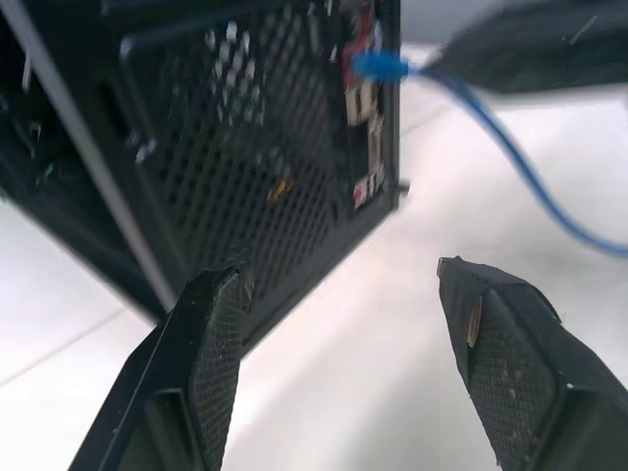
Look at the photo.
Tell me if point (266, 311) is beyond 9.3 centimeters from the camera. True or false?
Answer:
True.
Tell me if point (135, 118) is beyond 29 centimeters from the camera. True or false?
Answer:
False.
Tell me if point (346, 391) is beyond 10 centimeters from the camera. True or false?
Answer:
True.
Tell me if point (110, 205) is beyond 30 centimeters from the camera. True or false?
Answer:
False.
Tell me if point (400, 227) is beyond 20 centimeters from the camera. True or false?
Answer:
True.
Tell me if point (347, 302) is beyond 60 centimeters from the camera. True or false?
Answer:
False.
